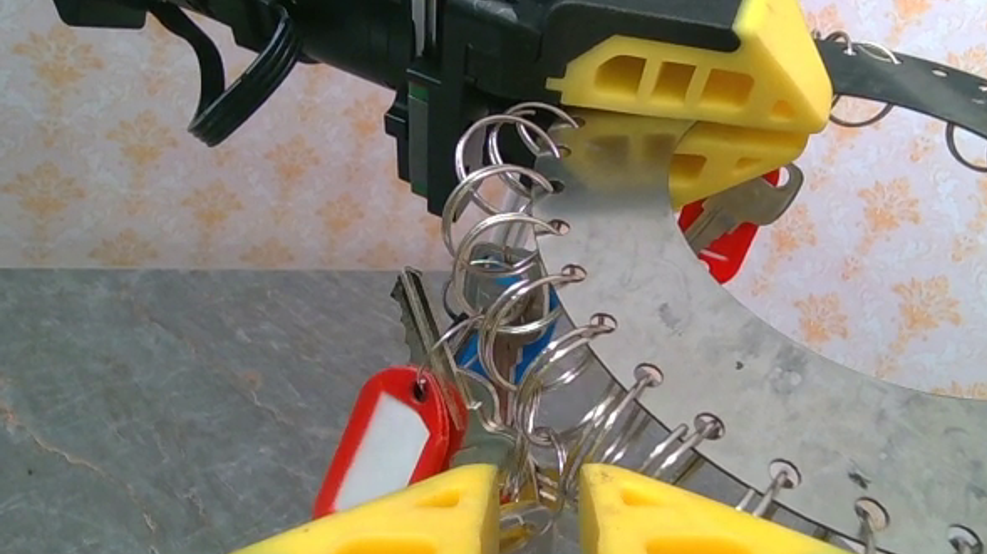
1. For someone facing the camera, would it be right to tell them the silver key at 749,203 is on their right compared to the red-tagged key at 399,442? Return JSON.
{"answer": "no"}
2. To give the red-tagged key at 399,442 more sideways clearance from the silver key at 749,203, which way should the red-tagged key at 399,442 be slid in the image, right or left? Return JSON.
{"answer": "left"}
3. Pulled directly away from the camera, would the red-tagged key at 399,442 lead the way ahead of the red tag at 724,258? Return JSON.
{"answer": "no"}
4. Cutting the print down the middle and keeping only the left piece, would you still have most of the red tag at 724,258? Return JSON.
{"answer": "no"}
